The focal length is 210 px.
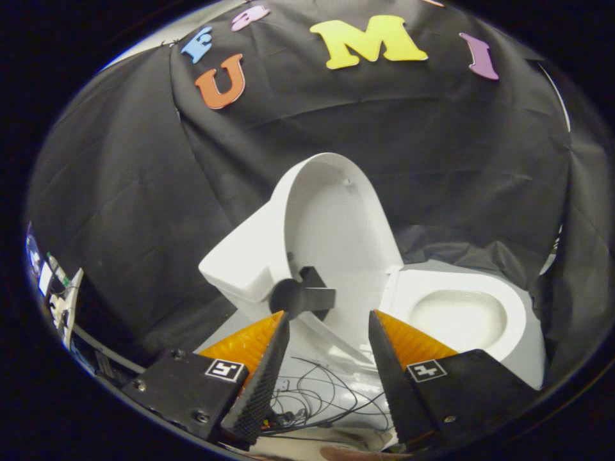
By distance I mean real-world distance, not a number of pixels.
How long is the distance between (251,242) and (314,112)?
2.292 feet

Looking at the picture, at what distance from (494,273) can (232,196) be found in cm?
145.3

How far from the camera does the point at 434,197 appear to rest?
80.3 centimetres

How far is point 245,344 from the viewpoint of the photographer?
99 mm

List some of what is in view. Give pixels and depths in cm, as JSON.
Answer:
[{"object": "white toilet", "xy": [238, 263], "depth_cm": 24.1}, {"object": "seat", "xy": [462, 314], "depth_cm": 38.2}]

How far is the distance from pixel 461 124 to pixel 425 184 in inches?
14.16

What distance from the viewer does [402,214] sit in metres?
0.934

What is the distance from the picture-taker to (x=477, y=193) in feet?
2.243

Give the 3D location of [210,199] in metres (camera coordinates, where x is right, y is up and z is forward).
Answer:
(-0.499, 0.180, 0.959)

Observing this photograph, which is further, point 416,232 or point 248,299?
point 416,232

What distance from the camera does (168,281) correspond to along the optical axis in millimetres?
820

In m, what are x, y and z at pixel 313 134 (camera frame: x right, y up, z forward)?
(0.013, 0.450, 0.757)

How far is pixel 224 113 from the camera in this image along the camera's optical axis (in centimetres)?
74.4

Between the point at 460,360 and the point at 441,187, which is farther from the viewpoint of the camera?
the point at 441,187

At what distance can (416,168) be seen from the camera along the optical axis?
2.419 feet

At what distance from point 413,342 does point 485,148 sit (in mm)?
917

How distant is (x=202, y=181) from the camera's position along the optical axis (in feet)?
2.970

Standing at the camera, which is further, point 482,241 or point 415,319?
point 482,241
